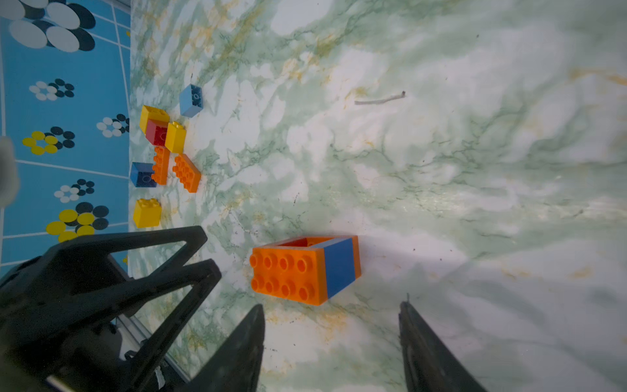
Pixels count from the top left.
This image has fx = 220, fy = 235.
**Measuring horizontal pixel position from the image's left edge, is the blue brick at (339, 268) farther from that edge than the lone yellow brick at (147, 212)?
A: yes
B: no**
A

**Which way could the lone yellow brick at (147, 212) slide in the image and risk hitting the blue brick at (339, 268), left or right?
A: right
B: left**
A

